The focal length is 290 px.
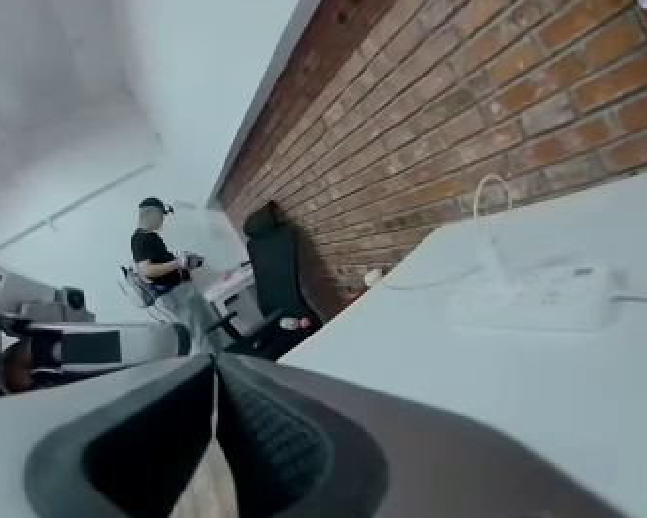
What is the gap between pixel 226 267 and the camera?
2.813m

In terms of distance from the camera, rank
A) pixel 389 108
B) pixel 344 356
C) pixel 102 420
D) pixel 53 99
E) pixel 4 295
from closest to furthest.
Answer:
pixel 102 420 → pixel 4 295 → pixel 344 356 → pixel 389 108 → pixel 53 99

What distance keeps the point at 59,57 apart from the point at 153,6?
142.0 centimetres

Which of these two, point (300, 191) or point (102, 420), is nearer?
point (102, 420)

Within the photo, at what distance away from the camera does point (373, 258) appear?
1.285 m

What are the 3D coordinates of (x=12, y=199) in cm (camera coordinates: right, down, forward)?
(-296.9, -49.8, 178.5)

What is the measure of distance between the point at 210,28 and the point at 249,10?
302 millimetres

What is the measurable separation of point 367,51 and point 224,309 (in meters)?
1.753

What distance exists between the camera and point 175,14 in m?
0.944

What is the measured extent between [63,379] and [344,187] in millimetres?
1108

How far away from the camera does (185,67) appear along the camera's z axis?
121.4cm

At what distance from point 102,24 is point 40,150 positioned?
1.498m

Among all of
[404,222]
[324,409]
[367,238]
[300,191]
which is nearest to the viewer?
[324,409]

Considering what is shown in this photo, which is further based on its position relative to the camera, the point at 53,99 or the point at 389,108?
the point at 53,99

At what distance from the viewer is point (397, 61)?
26.70 inches

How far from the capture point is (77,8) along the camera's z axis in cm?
116.3

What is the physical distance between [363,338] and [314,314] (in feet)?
3.395

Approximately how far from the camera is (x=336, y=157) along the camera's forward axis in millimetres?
1084

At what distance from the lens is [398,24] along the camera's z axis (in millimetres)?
604

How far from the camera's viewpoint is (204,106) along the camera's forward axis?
1317mm

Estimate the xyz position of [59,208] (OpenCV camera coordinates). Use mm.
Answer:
(-2486, -419, 2050)

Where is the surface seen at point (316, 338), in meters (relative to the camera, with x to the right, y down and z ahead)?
(-0.011, 0.179, 0.688)

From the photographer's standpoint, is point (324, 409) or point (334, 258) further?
point (334, 258)
